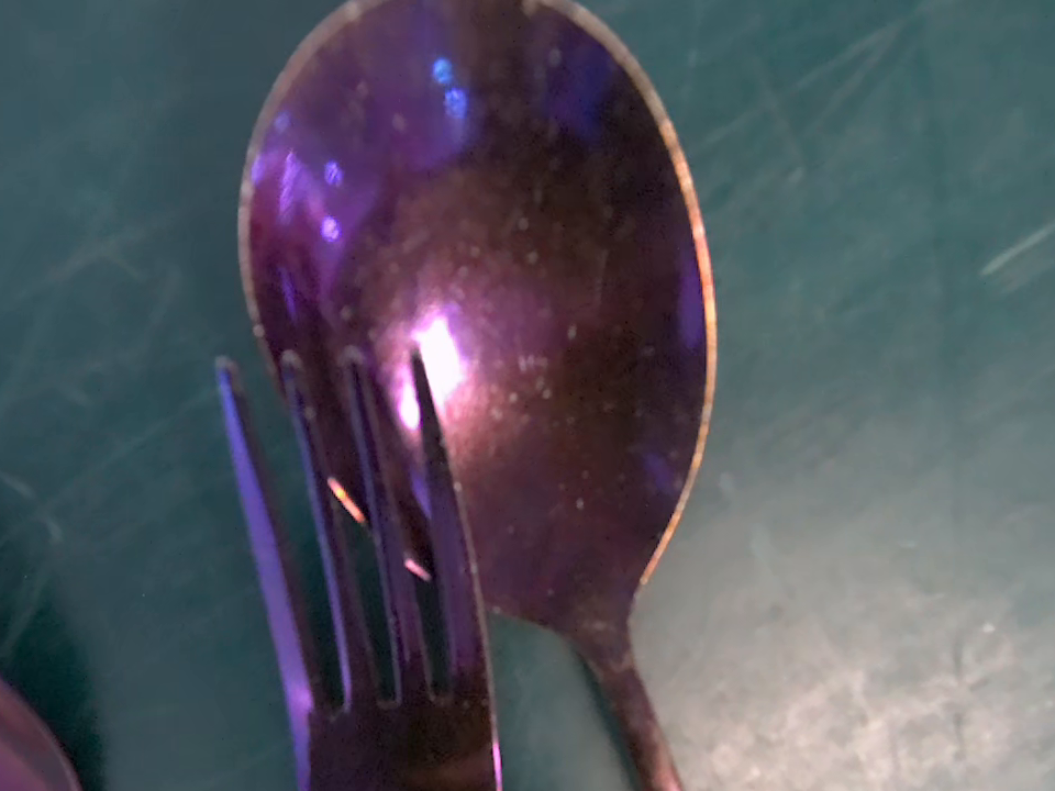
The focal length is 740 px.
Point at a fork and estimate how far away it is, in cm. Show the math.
Location: (397, 750)
Endpoints: (296, 756), (493, 717)
Span in the image = √((493 - 296)² + (756 - 717)²) = 201 px
Physical span ≈ 2.3 cm
Distance from the camera = focal length · physical span / span in the image = 740 · 2.3 / 201 = 8.5 cm
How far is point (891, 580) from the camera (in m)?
0.084
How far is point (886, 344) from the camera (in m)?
0.077
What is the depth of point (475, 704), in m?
0.083
